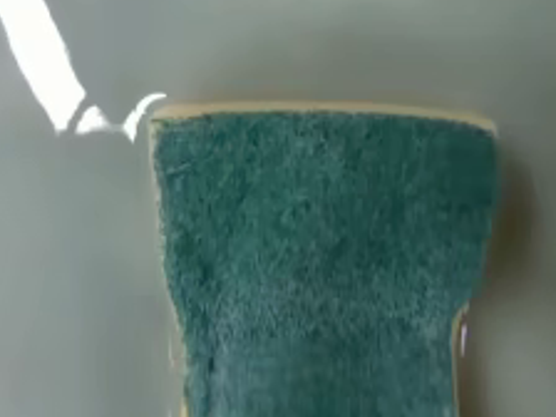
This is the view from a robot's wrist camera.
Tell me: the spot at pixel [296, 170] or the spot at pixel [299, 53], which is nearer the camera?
the spot at pixel [296, 170]
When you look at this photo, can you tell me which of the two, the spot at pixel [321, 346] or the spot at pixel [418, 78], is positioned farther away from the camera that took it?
the spot at pixel [418, 78]
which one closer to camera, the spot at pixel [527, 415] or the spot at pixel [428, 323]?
the spot at pixel [428, 323]
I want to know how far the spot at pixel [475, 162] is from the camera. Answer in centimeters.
12.0 centimetres
